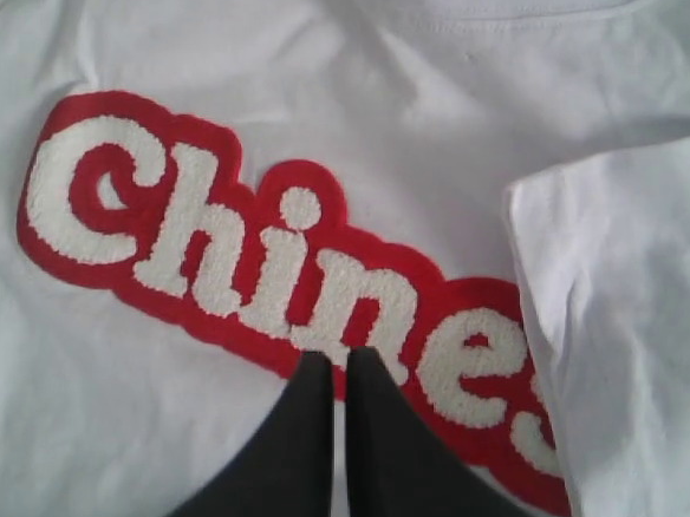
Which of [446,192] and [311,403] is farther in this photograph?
[446,192]

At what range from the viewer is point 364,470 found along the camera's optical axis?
0.252 feet

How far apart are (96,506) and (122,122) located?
164 millimetres

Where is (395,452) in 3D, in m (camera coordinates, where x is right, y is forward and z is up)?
(0.007, 0.081, -0.026)

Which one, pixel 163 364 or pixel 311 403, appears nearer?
pixel 311 403

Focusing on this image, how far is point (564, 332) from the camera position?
19.8 cm

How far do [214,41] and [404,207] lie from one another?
10.5 cm

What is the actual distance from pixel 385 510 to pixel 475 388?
0.504ft

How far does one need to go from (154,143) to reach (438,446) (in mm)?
202

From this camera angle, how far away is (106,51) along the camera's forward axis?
0.246m

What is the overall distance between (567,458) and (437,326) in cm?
5.9

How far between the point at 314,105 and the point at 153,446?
15.5 centimetres

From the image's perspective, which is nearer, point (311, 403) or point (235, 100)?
point (311, 403)

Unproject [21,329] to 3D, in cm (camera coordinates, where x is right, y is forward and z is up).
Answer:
(-14.4, 26.1, -3.2)

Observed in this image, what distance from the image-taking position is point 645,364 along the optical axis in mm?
195

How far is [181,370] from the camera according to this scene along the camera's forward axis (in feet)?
0.793

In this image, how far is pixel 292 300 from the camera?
0.756ft

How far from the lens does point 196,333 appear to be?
241 mm

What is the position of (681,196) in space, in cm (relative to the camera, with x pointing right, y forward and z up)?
(11.0, 19.4, 2.0)

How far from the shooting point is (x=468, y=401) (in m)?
0.213

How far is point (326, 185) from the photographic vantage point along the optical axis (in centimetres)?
22.6
